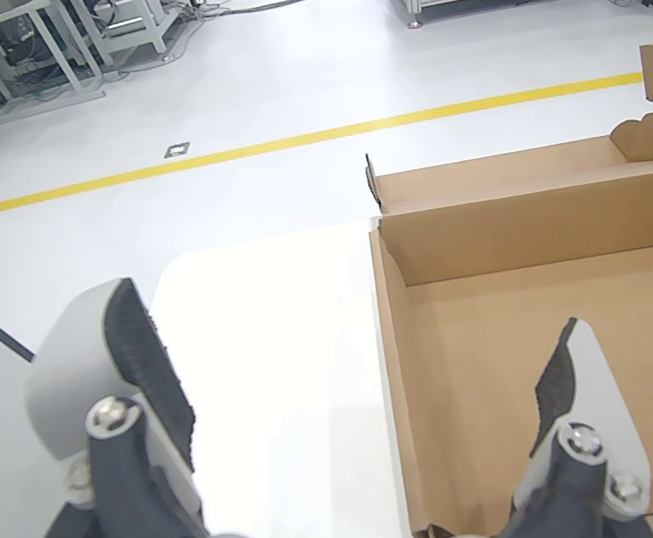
[request] Depth to the surface at (358,421), please. I need it in meters. Number only.
[reply] 0.28
[request] Quick one: depth of the surface at (189,126), in meters? Number only.
[reply] 2.41
[request] Camera-to-surface at (79,50) range, in meters? Number only.
[reply] 3.25
